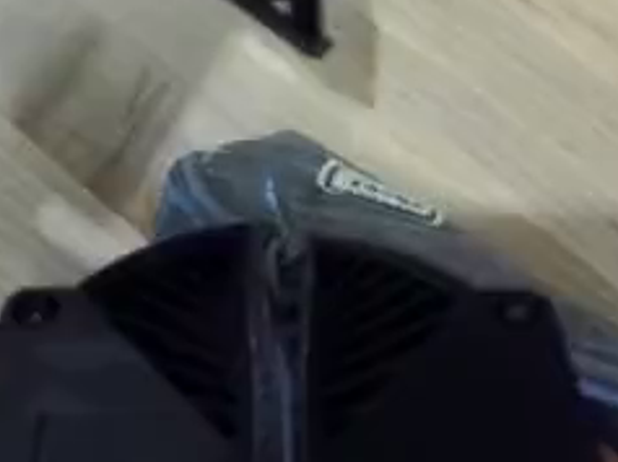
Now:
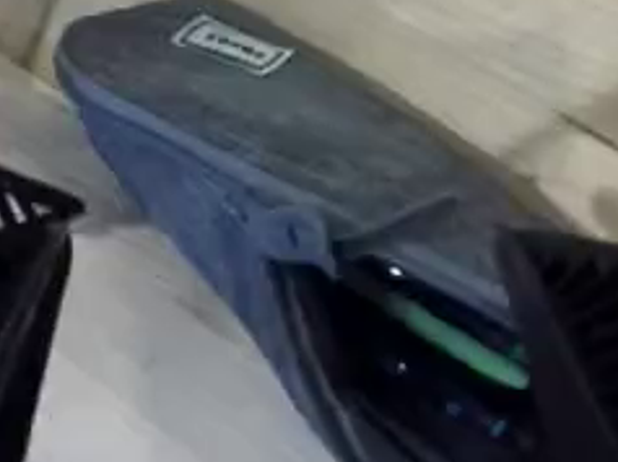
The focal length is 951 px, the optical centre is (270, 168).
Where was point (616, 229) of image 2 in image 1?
out of view
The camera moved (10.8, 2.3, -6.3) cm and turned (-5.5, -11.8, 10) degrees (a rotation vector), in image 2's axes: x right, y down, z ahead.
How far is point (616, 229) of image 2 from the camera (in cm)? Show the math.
Match in image 1: out of view, so can't triangulate
Depth by eye: about 31.6 cm
